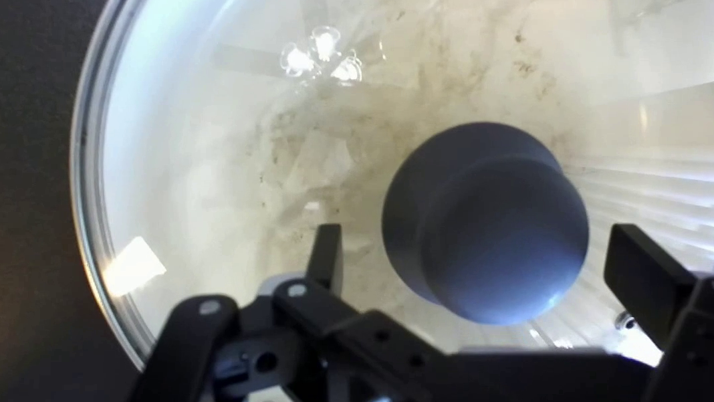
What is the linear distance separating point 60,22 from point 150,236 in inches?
4.02

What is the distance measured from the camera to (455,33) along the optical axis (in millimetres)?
237

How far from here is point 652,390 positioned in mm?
73

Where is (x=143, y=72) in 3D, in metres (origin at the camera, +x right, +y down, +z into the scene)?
(-0.077, -0.046, 0.181)

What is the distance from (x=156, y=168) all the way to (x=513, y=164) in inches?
6.53

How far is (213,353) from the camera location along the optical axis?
96mm

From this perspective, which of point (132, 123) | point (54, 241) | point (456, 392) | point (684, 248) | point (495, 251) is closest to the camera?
point (456, 392)

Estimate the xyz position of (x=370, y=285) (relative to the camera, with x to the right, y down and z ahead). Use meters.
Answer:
(0.007, 0.046, 0.269)

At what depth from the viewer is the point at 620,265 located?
0.489 feet

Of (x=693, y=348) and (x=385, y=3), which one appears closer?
(x=693, y=348)

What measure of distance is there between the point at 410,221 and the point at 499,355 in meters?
0.058

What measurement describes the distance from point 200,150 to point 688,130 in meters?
0.228

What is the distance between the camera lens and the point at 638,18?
0.225 metres

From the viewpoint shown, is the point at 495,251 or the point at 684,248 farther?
the point at 684,248

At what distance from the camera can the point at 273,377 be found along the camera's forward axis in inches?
4.63

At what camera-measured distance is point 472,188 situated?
0.140m

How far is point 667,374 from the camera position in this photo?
0.254 ft
